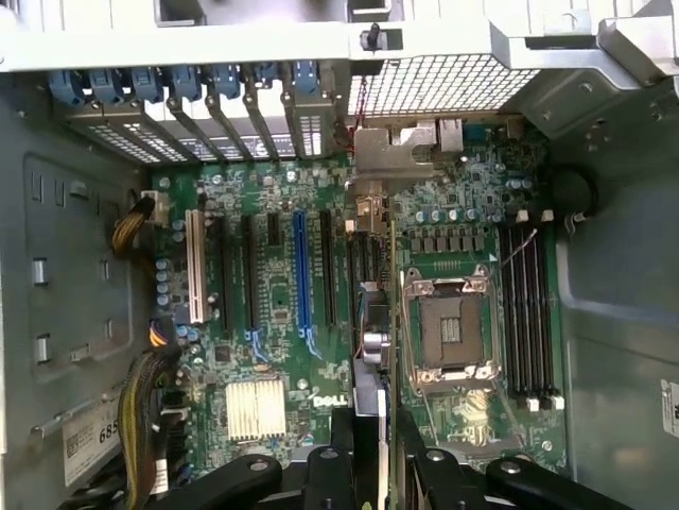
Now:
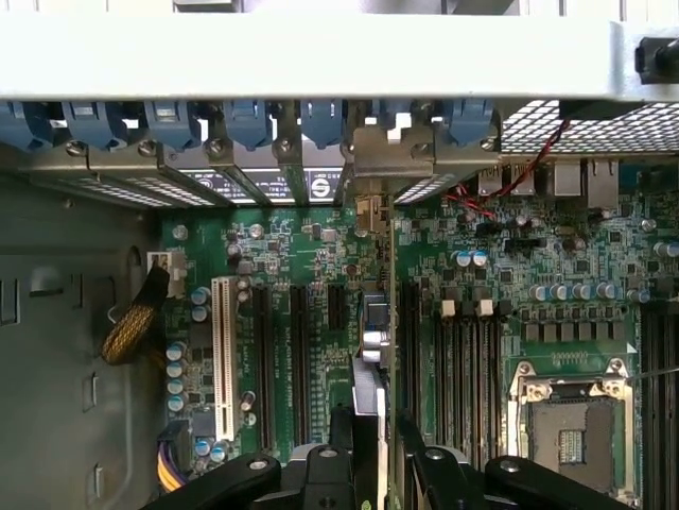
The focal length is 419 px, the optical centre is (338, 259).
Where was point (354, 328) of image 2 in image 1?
[289, 247]
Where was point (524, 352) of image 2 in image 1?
[413, 261]
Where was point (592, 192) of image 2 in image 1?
[444, 141]
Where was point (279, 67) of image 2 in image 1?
[189, 50]
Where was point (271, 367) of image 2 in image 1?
[229, 274]
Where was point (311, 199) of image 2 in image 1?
[255, 156]
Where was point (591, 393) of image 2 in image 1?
[463, 290]
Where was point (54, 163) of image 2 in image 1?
[85, 112]
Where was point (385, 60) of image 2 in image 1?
[237, 45]
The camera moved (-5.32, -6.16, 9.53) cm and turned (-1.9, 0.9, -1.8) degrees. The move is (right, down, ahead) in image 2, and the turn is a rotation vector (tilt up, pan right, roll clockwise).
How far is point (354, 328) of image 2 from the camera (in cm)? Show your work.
In image 1: (289, 247)
Lens distortion: small
With the camera's turn undone = (289, 247) rotated by (1.9, -0.9, 1.8) degrees = (283, 231)
Parallax in y = 231 − 328 = -97 px
Pixels from centre = 231 − 259 = -28 px
Depth = (focal length × move down − pixels from centre × move ahead) / parallax = (419 × (-6.16) − (-28) × 9.53) / (-97) = (-2581.04 − (-266.84)) / (-97) = -2314.2 / (-97) = 23.9 cm
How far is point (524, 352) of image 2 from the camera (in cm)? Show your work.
In image 1: (413, 261)
Lens distortion: small
With the camera's turn undone = (413, 261) rotated by (1.9, -0.9, 1.8) degrees = (406, 249)
Parallax in x = 406 − 524 = -118 px
Pixels from centre = 406 − 338 = 68 px
Depth = (focal length × move right − pixels from centre × move ahead) / parallax = (419 × (-5.32) − 68 × 9.53) / (-118) = (-2229.08 − 648.04) / (-118) = -2877.12 / (-118) = 24.4 cm
